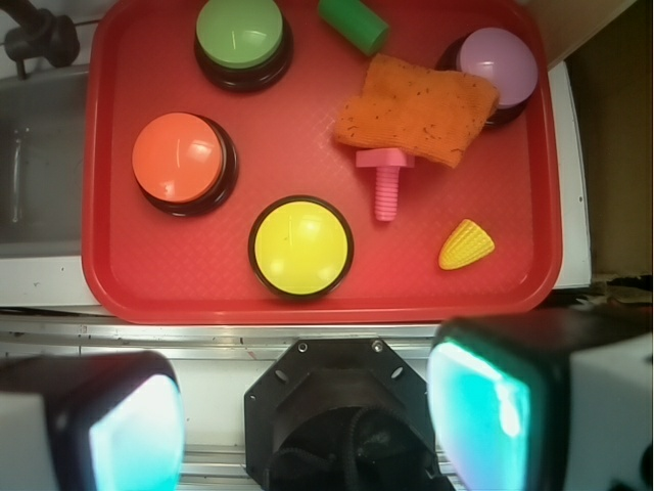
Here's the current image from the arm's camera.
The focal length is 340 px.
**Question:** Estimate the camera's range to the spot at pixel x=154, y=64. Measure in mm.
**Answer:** It's 293 millimetres away.

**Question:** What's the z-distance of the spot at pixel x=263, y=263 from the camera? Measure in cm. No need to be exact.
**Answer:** Approximately 26 centimetres.

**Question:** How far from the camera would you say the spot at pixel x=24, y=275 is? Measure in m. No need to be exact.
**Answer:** It's 0.29 metres away.

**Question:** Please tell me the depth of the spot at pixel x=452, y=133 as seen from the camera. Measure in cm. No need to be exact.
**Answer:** Roughly 23 centimetres.

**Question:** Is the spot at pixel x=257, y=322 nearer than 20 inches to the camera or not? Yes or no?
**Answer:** Yes

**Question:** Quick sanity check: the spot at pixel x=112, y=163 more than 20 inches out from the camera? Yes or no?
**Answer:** No

